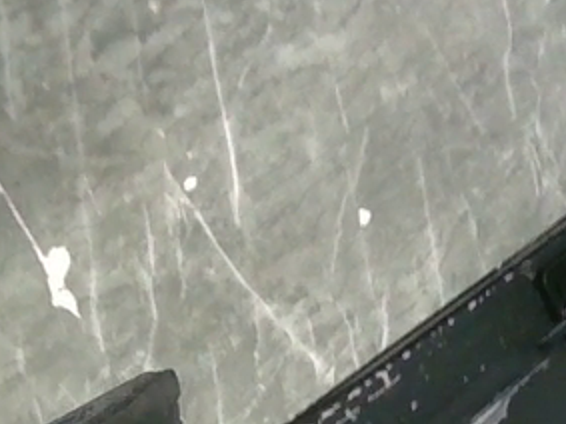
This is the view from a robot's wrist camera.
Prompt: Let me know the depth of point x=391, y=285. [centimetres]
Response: approximately 50.9 centimetres

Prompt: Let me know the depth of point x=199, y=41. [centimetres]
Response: approximately 48.5 centimetres

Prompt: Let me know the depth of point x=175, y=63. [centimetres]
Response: approximately 47.5 centimetres

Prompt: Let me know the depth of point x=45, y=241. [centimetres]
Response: approximately 42.5 centimetres

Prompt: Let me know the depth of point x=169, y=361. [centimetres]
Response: approximately 43.7 centimetres

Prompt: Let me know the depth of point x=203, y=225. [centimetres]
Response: approximately 46.3 centimetres

